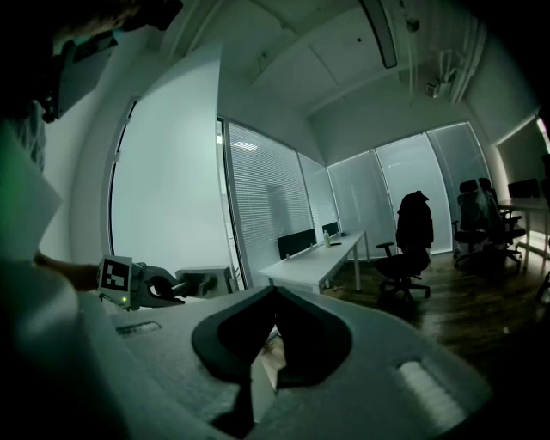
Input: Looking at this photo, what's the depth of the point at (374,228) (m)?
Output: 2.28
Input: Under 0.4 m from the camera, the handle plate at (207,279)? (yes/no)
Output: Yes.
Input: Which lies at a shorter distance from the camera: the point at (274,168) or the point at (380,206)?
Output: point at (274,168)
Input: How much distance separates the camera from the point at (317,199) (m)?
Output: 2.18
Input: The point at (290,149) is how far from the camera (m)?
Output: 1.88
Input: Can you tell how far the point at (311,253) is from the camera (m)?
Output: 1.42
